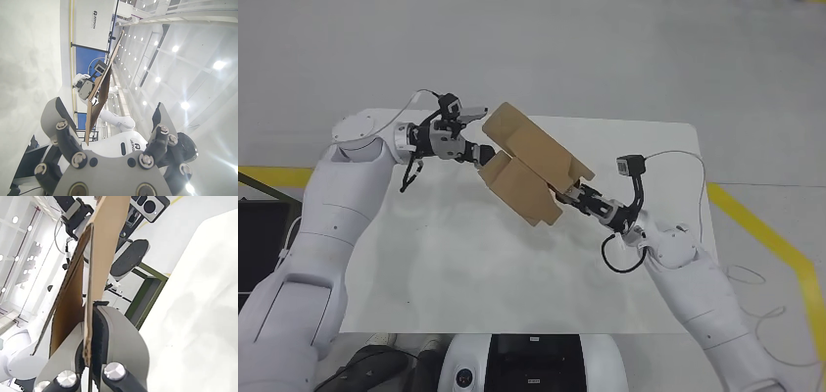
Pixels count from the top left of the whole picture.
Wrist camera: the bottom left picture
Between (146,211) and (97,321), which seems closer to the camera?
(97,321)

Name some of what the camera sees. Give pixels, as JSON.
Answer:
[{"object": "carton", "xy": [111, 227]}]

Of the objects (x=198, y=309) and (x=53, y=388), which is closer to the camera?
(x=53, y=388)

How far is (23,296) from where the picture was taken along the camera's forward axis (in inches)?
257.51

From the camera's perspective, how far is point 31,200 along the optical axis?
665.6cm

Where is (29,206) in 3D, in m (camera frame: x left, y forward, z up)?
(2.891, 6.587, 2.782)

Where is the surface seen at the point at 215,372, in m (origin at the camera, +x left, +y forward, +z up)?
(-0.150, 0.325, -0.124)

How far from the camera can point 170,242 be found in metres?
3.203

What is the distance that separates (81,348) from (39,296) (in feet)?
22.860

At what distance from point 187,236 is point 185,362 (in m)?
2.530

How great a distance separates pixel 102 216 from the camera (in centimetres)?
11.2

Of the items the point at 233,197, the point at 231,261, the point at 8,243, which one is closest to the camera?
the point at 231,261

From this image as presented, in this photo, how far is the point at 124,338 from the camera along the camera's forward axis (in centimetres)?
9.4

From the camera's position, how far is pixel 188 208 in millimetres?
3177

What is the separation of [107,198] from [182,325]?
1.366 feet

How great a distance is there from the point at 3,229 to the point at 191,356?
264.20 inches

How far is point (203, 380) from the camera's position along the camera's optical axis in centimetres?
33.9

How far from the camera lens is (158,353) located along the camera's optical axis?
524mm
